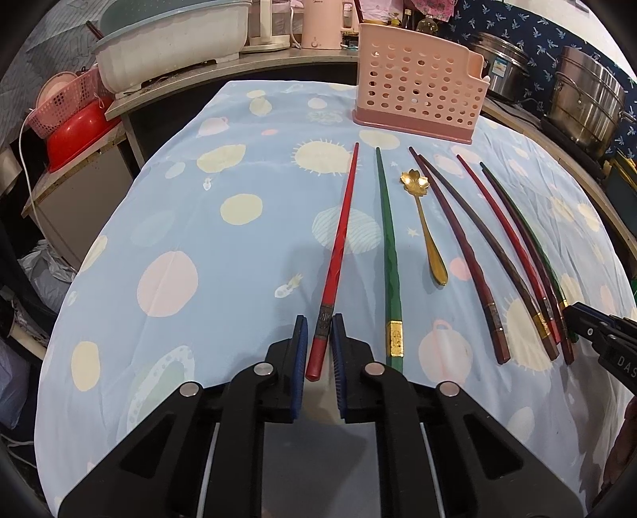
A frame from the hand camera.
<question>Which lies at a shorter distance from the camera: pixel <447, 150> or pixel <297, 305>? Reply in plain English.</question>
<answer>The nearer one is pixel <297, 305>.</answer>
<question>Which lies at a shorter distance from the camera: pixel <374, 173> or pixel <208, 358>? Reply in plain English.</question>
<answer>The nearer one is pixel <208, 358>.</answer>
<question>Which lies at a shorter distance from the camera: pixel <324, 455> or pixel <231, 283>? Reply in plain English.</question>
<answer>The nearer one is pixel <324, 455>.</answer>
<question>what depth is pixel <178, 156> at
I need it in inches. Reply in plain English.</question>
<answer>I'd estimate 9 inches.</answer>
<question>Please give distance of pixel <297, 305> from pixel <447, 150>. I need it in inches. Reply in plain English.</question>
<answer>About 11 inches apart.</answer>
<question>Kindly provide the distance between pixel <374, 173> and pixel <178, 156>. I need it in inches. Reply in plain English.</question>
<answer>Straight line: 9 inches.</answer>
